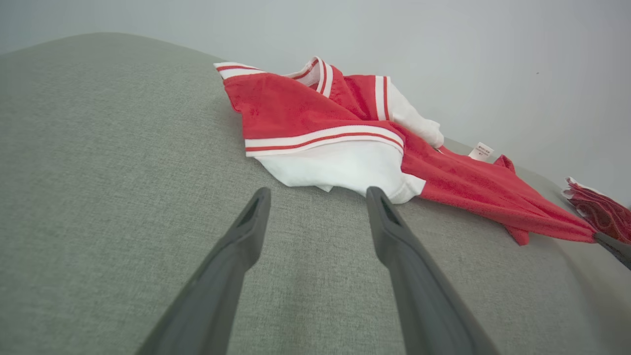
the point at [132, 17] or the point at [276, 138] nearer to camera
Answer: point at [276, 138]
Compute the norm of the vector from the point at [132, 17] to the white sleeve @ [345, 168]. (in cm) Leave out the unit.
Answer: 66.6
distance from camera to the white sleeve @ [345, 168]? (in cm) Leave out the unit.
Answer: 19.9
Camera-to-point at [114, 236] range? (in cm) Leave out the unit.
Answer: 13.2
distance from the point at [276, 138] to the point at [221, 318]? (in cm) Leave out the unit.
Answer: 15.6
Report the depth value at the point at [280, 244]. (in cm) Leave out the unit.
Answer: 16.1
